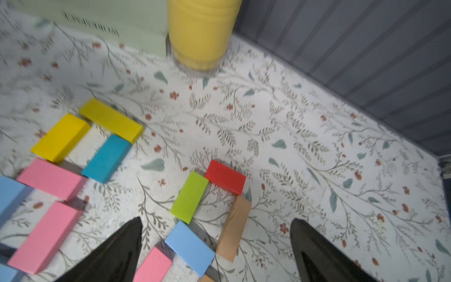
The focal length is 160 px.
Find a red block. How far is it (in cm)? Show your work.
Location: (221, 175)
Endpoints: (208, 168), (243, 187)
Apparent size = sqrt((243 - 208)^2 + (187 - 168)^2) = 40 px
True size: about 6.0 cm
Depth = focal length * true size / apparent size = 160 * 6.0 / 40 = 24.0 cm
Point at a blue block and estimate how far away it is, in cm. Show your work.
Location: (182, 240)
Endpoints: (172, 230), (208, 266)
Apparent size = sqrt((208 - 172)^2 + (266 - 230)^2) = 51 px
True size: about 6.0 cm
Depth = focal length * true size / apparent size = 160 * 6.0 / 51 = 18.8 cm
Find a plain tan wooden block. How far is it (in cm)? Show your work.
Location: (238, 213)
Endpoints: (224, 225), (243, 231)
Apparent size = sqrt((243 - 224)^2 + (231 - 225)^2) = 20 px
True size: about 2.8 cm
Depth = focal length * true size / apparent size = 160 * 2.8 / 20 = 22.4 cm
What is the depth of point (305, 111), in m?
0.355
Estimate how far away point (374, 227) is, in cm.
28.1
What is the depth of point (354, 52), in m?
0.355
